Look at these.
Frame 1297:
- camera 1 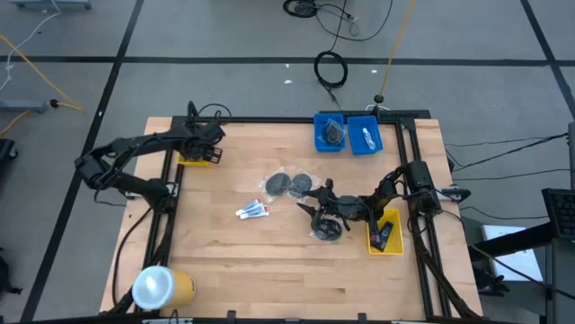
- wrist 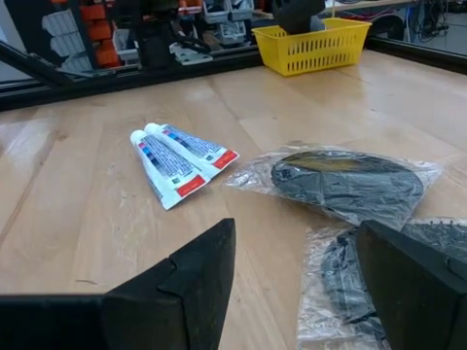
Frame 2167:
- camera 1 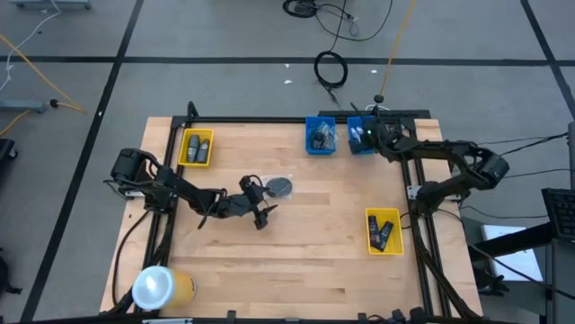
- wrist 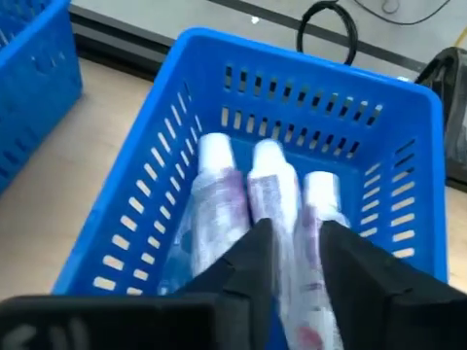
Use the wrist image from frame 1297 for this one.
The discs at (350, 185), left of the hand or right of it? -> Right
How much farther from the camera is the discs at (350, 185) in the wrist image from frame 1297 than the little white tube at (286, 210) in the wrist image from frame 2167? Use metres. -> 0.065m
